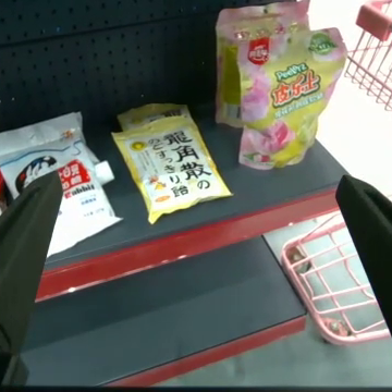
[request] Looking at this photo, what's the depth of the snack bags seen at (169, 158)? Give it in m. Roughly is fine. Digits only.
[reply] 0.56
[request] What distance separates pixel (17, 147) from the camera? Give it in m. Roughly is fine. Digits only.
[reply] 0.53
[request] Find the distance between pixel (338, 51) and the camera. Give it in m. Roughly is fine. Digits only.
[reply] 0.53
